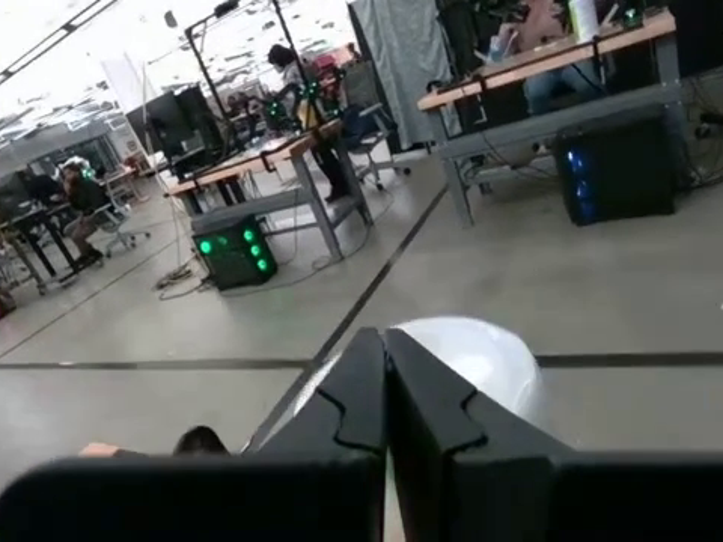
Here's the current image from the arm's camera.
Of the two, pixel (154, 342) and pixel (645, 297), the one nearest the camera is pixel (645, 297).
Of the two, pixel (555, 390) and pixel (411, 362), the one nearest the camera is pixel (411, 362).
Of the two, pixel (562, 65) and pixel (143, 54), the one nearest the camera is pixel (562, 65).
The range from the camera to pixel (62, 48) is 441 cm.
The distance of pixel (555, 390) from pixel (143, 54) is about 469 cm.
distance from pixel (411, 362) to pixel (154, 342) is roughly 349 cm
